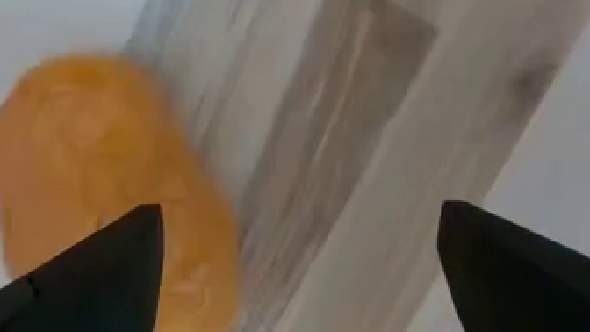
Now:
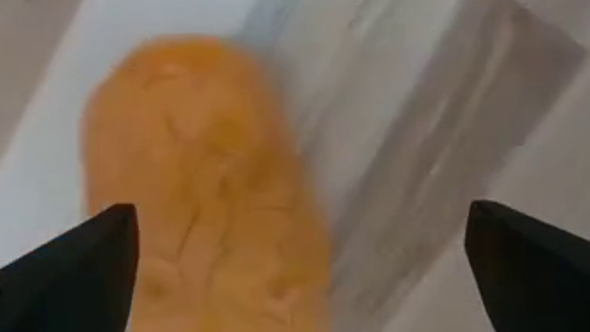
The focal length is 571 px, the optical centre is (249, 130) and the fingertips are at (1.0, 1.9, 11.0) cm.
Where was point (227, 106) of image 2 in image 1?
[118, 116]
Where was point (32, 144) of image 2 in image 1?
out of view
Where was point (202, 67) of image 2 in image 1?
[93, 83]
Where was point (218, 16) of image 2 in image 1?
[107, 31]
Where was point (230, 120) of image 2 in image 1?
[122, 129]
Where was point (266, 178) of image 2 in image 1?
[159, 176]
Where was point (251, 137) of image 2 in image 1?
[143, 142]
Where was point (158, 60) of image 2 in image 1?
[52, 81]
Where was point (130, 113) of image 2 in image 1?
[30, 131]
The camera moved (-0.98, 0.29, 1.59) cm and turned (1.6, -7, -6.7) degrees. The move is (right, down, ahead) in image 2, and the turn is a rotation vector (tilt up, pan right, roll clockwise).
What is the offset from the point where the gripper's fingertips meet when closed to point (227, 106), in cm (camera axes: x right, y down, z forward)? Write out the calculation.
Match in image 1: (118, 116)
Lens distortion: small
Without the rotation = (118, 116) rotated by (-1.6, 7, 6.7) degrees = (191, 121)
Disparity in x = 191 − 227 = -36 px
Pixels from centre = 191 − 249 = -58 px
Depth = (focal length × move right − pixels from centre × move ahead) ÷ disparity = (571 × (-0.98) − (-58) × 1.59) ÷ (-36) = (-559.58 − (-92.22)) ÷ (-36) = -467.36 ÷ (-36) = 13.0 cm
Right of the camera = (x − centre x) × depth ÷ focal length = (227 − 249) × 13.0 ÷ 571 = -0.5 cm
Down from the camera = (y − centre y) × depth ÷ focal length = (106 − 130) × 13.0 ÷ 571 = -0.5 cm
From the fingertips = (right, down, depth) − fingertips = (-0.5, -0.5, 13.0) − (1.0, 1.9, 11.0) = (-1.5, -2.4, 2.0) cm
Would the fingertips close on that exact spot? no
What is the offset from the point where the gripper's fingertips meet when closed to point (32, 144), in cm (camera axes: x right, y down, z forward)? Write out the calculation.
Match in image 1: out of view, so can't triangulate
Depth by eye ≈ 17.9 cm
Right of the camera = (x − centre x) × depth ÷ focal length = (32 − 249) × 17.9 ÷ 571 = -6.8 cm
Down from the camera = (y − centre y) × depth ÷ focal length = (144 − 130) × 17.9 ÷ 571 = 0.4 cm
From the fingertips = (right, down, depth) − fingertips = (-6.8, 0.4, 17.9) − (1.0, 1.9, 11.0) = (-7.8, -1.5, 6.9) cm
Would the fingertips close on that exact spot? no
